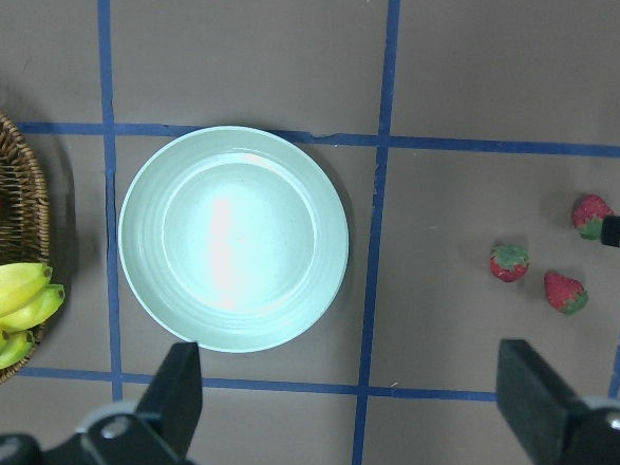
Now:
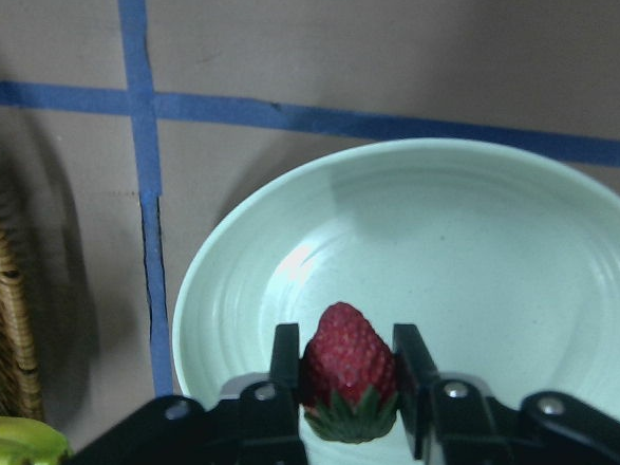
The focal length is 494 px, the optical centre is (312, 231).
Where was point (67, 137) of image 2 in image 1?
[73, 146]
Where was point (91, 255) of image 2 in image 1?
[79, 207]
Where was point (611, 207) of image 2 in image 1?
[297, 150]
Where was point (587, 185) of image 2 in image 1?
[285, 141]
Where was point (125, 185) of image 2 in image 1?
[99, 168]
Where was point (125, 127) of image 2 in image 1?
[100, 140]
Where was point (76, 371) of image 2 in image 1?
[64, 284]
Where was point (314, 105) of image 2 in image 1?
[182, 124]
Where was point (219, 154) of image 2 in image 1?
[142, 149]
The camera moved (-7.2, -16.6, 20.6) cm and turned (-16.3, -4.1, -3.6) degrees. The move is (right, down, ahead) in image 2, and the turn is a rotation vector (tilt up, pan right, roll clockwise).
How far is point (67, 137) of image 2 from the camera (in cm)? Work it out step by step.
Match in image 1: (73, 146)
Lens distortion: small
Corrected for the turn = (73, 146) rotated by (16.3, 4.1, 3.6) degrees = (105, -20)
Disparity in y = -20 - 137 = -157 px
Pixels from centre = -20 - 231 = -251 px
Depth = (focal length · move down - pixels from centre · move ahead) / disparity = (494 · (-16.6) - (-251) · 20.6) / (-157) = (-8200.4 - (-5170.6)) / (-157) = -3029.8 / (-157) = 19.3 cm
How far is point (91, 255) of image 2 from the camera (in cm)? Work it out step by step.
Match in image 1: (79, 207)
Lens distortion: small
Corrected for the turn = (79, 207) rotated by (16.3, 4.1, 3.6) degrees = (115, 49)
Disparity in y = 49 - 255 = -206 px
Pixels from centre = 49 - 231 = -182 px
Depth = (focal length · move down - pixels from centre · move ahead) / disparity = (494 · (-16.6) - (-182) · 20.6) / (-206) = (-8200.4 - (-3749.2)) / (-206) = -4451.2 / (-206) = 21.6 cm
